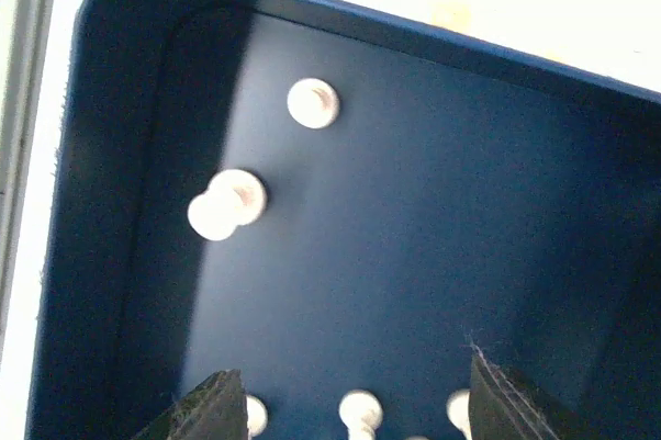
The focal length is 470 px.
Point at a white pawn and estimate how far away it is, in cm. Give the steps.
Location: (361, 409)
Edge pixels: (347, 427), (381, 415)
Size in pixels = sqrt((381 - 347)^2 + (427 - 415)^2) = 36 px
True size: about 1.4 cm
Depth = focal length * true size / size in pixels = 470 * 1.4 / 36 = 18.3 cm
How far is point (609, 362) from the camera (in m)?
0.17
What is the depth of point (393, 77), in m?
0.16
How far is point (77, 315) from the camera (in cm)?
14.5
